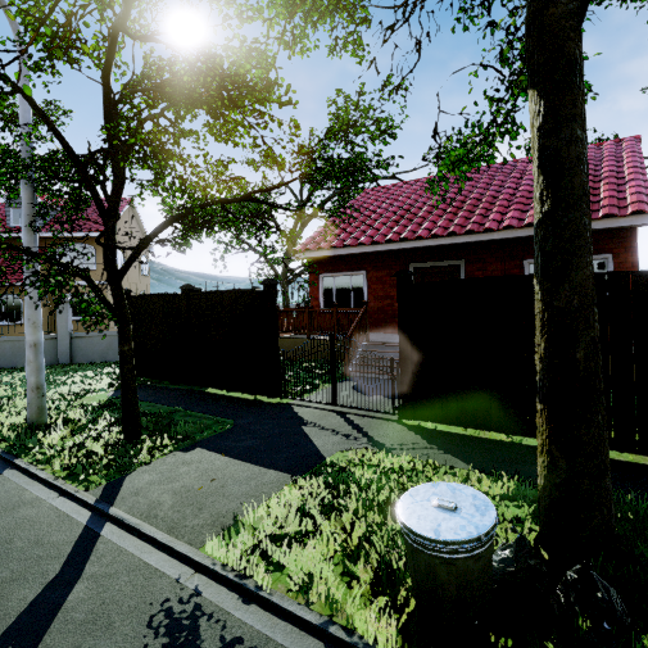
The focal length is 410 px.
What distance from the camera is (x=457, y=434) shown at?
21.8 feet

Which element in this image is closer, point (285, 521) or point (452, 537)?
point (452, 537)

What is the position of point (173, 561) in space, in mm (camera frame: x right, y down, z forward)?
(-1420, 2248, 4192)

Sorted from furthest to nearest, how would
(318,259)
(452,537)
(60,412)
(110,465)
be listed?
(318,259) > (60,412) > (110,465) > (452,537)

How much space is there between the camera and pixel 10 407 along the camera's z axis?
32.0 feet

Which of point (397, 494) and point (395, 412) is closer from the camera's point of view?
point (397, 494)

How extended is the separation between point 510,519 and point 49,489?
5815mm

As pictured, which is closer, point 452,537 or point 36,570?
point 452,537

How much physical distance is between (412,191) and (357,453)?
12675 millimetres

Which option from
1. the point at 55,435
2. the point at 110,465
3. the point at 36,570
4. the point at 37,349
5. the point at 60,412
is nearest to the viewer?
the point at 36,570

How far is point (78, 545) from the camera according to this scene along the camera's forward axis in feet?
14.9

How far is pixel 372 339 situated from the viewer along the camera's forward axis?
39.7ft

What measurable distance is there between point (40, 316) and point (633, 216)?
41.6 feet

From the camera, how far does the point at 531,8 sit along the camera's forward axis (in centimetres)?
338

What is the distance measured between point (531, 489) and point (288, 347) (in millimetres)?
9557

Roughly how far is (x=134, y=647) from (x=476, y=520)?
261 centimetres

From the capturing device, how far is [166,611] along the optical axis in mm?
3549

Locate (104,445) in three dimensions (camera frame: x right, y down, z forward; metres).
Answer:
(-3.67, 2.02, 7.26)

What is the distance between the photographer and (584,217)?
3.27 metres

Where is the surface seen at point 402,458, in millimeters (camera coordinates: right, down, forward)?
(1054, 1769, 5581)

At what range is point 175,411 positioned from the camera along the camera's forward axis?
8.82m

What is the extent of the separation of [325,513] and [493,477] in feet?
6.57

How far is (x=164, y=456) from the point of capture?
662 centimetres
